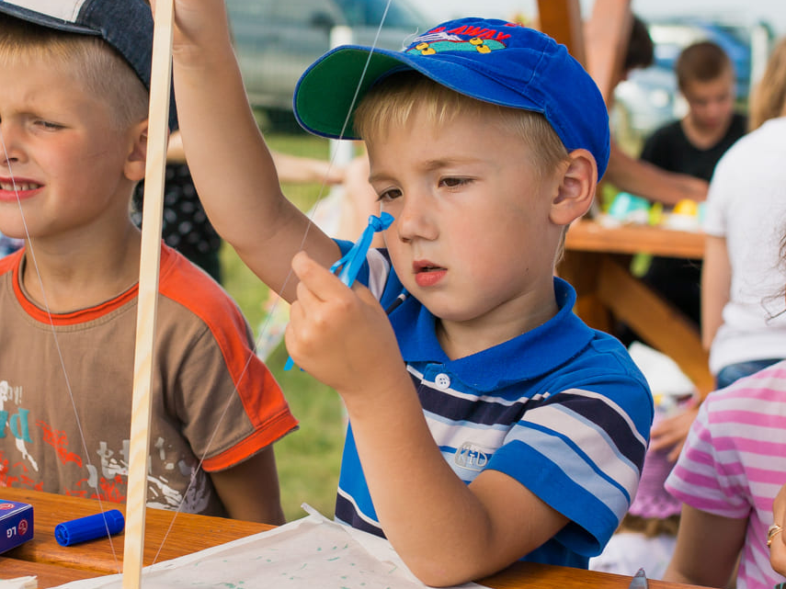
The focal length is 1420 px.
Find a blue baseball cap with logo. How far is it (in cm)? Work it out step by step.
Pixel: (467, 72)
Endpoints: (304, 72), (598, 86)
Span in the image = √((598 − 304)² + (86 − 72)²) = 294 px
Actual span ≈ 23.8 cm
Depth = focal length × actual span / span in the image = 1420 × 23.8 / 294 = 115.0 cm
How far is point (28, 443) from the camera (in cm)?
138.2
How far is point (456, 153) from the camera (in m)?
1.129
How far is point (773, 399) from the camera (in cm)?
138.1
